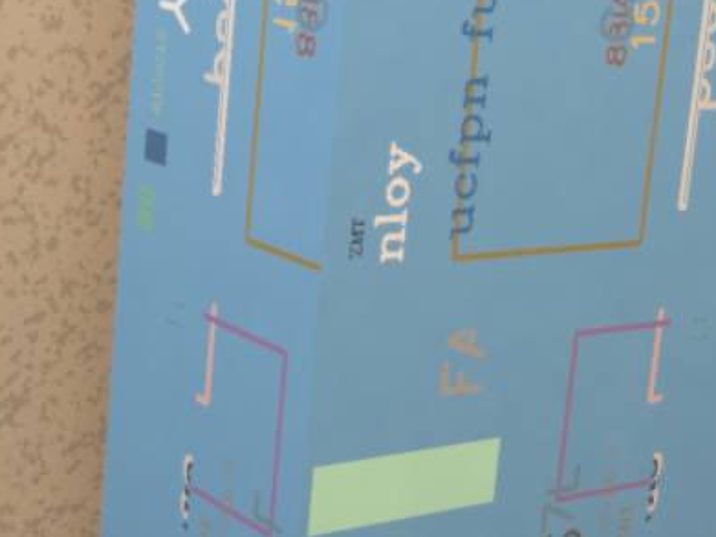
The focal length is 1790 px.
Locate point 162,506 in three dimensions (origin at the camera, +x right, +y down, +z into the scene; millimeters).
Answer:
(-34, 42, 313)

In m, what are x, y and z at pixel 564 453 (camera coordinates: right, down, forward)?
(0.036, 0.032, 0.316)

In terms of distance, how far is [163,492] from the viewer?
31.3 cm

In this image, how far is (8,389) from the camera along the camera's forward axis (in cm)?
32.6

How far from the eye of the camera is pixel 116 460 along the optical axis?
325 millimetres

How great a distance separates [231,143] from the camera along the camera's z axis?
0.289 metres

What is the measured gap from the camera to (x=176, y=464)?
309 millimetres

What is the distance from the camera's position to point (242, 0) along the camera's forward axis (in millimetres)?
284

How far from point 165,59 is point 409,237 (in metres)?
0.055

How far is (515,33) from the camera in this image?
286 mm

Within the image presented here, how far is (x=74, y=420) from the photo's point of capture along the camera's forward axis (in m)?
0.336

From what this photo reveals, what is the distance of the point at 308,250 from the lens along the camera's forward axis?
0.274 meters

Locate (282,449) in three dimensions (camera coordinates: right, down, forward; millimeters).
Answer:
(-12, 29, 283)
